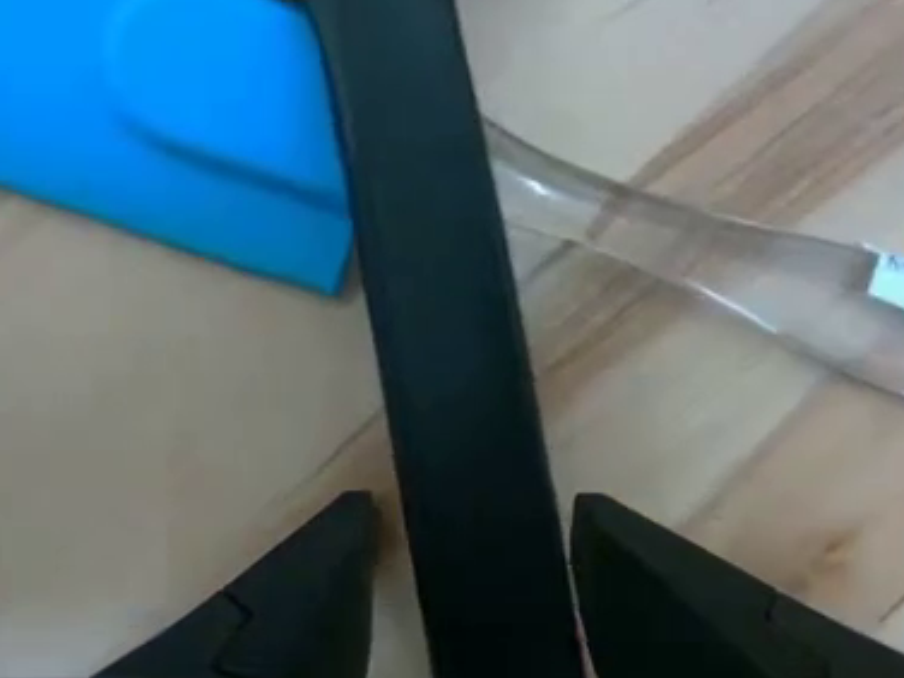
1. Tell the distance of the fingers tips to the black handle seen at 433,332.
The straight-line distance between the gripper tips and the black handle seen at 433,332 is 0.032 metres.
